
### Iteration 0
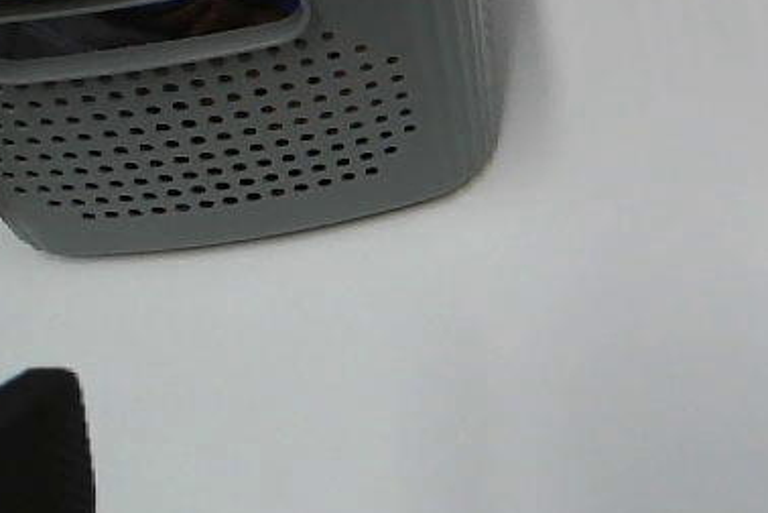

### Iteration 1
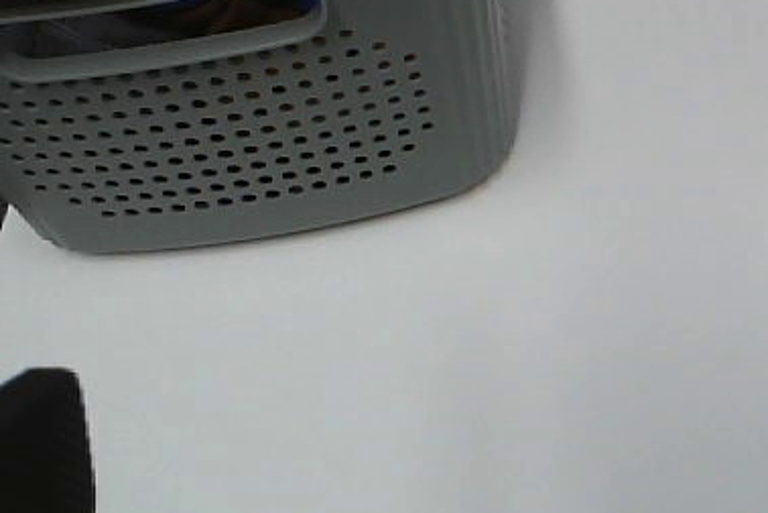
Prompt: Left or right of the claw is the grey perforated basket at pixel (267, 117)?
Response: Left.

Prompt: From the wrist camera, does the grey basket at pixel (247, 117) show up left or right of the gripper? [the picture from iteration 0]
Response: Left.

